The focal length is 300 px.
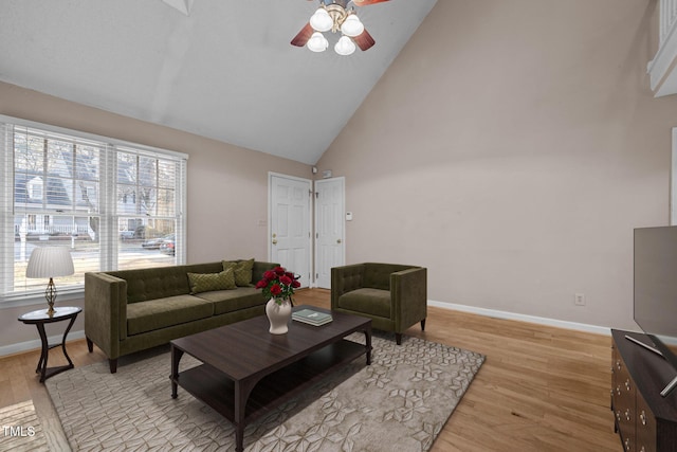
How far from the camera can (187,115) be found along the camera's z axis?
3943mm

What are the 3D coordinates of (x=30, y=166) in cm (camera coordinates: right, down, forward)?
(-308, -59, 296)

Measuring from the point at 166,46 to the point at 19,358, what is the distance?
11.0 ft

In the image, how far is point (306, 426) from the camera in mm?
1800

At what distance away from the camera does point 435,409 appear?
197 cm

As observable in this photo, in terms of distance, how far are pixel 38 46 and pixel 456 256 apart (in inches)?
206

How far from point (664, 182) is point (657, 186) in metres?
0.07

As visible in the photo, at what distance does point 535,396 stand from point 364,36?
3.23 meters

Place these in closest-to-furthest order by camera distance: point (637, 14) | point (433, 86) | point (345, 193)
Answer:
point (637, 14) → point (433, 86) → point (345, 193)

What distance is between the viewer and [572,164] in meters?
3.53

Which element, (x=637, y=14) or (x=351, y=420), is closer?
(x=351, y=420)

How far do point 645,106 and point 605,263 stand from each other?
1722mm

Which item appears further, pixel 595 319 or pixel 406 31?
pixel 406 31

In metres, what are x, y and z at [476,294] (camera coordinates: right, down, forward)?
(1.96, 0.98, 4.21)

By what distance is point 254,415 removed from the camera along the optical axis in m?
1.67

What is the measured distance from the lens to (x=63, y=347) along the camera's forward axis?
2.57 metres

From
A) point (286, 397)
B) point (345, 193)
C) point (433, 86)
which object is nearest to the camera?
point (286, 397)

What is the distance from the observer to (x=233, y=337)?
87.6 inches

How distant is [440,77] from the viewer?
14.7ft

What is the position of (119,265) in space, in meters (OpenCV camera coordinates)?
(-2.62, 0.47, 3.54)

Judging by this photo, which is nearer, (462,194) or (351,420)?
(351,420)

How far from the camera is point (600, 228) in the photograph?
11.1 feet

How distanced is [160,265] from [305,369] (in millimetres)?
2814
